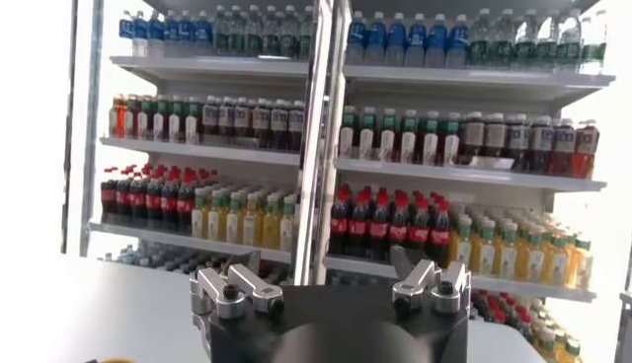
Give me the difference in range between the spot at (126, 17) and the spot at (540, 345), the first being farther. In m, please. Digits only.
Answer:
0.28
Depth reading at the spot at (280, 120), in m? Digits only.
Answer:
1.24
Report the point-to-point distance between the spot at (480, 216) and the spot at (280, 120). In m, please. Digits only.
Answer:
0.80
Between the spot at (106, 301) and the spot at (157, 153), which is at greater depth?
Answer:
spot at (157, 153)
Depth of the spot at (87, 167) from the viewer, in m? Digits only.
Answer:
2.07
